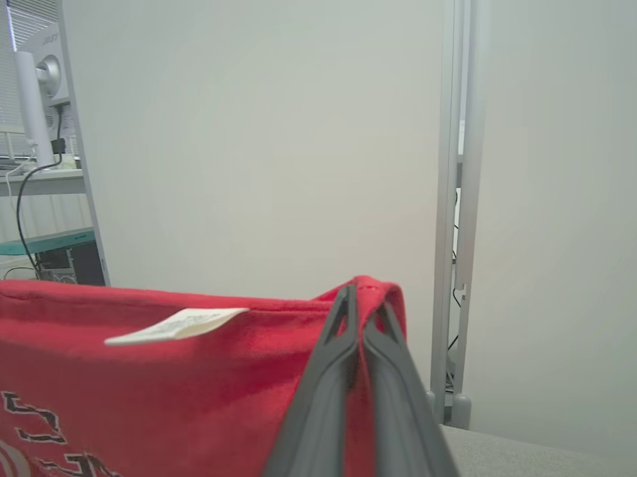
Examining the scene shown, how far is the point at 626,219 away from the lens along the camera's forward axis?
1.581 ft

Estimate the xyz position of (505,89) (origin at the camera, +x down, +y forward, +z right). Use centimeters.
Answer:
(-25.9, 54.6, 32.3)

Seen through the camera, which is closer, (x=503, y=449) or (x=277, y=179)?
(x=503, y=449)

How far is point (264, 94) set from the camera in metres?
0.740

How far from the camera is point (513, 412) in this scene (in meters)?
0.609

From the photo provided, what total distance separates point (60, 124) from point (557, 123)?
4.786 feet

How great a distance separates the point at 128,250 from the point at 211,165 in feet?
1.288

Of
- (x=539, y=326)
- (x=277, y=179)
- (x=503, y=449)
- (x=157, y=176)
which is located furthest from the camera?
(x=157, y=176)

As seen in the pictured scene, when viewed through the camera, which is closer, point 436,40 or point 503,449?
point 503,449

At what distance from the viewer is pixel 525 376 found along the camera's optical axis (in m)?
0.590

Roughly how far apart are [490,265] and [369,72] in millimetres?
440

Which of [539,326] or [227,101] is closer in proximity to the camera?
[539,326]

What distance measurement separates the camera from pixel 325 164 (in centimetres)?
70.9

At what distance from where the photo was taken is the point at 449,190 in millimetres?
617

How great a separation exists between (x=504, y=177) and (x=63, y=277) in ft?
5.222

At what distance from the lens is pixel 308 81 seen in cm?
69.6

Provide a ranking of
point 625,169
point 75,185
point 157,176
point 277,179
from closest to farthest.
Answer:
point 625,169
point 277,179
point 157,176
point 75,185

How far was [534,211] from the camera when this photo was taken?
0.550m

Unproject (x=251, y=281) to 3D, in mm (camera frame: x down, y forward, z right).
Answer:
(108, 834, -164)

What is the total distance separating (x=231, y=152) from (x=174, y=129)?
0.166 m

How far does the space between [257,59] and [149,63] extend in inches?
11.63

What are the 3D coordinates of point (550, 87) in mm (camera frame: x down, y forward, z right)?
(-253, 514, 384)

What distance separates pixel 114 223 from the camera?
0.997 meters
